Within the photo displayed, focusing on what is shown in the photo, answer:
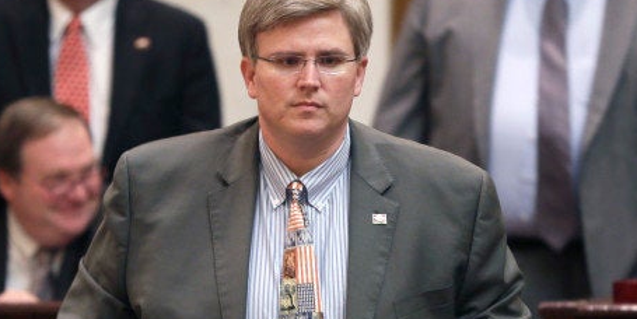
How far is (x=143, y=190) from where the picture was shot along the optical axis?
7919mm

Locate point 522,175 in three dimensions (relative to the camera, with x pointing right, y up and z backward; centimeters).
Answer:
(59, -5, -1182)

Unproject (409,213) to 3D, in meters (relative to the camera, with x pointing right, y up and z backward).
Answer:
(0.17, -0.10, -7.86)

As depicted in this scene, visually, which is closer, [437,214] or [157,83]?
[437,214]

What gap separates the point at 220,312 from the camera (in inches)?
303

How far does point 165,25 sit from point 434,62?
62.3 inches

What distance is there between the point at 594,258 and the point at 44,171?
168 centimetres

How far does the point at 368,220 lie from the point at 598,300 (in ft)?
9.77

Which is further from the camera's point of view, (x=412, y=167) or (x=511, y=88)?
(x=511, y=88)

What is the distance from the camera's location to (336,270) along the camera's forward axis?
7.78 meters

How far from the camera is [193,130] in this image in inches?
524

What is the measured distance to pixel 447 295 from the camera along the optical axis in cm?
777

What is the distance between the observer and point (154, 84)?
43.7 ft

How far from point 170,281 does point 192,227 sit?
6.5 inches

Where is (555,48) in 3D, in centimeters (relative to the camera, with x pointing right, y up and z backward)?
(68, 32, -1188)

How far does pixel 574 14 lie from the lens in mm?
12000

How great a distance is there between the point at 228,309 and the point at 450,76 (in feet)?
14.7

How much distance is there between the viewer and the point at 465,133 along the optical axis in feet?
39.2

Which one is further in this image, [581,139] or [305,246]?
[581,139]

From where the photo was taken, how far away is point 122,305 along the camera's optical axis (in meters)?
7.85

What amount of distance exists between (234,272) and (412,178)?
0.44m
